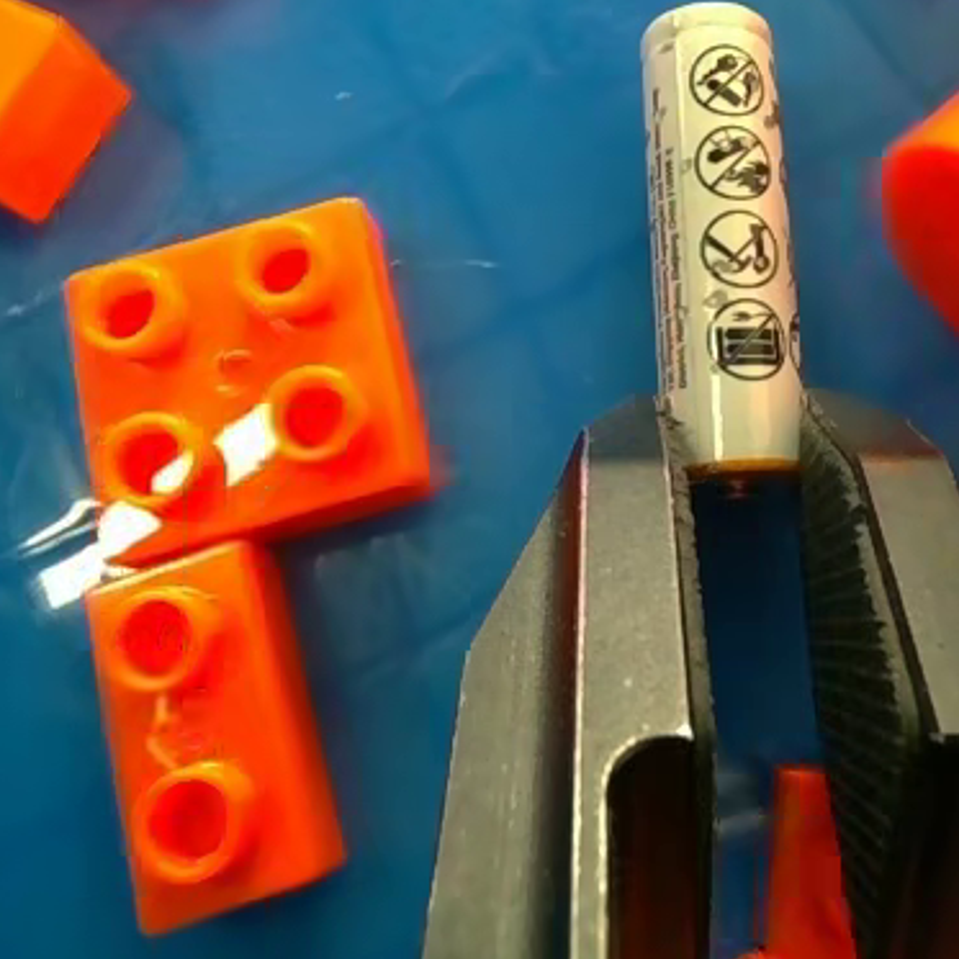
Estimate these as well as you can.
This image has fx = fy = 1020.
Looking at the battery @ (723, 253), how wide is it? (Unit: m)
0.014 m.
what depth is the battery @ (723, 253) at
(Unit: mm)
99 mm.
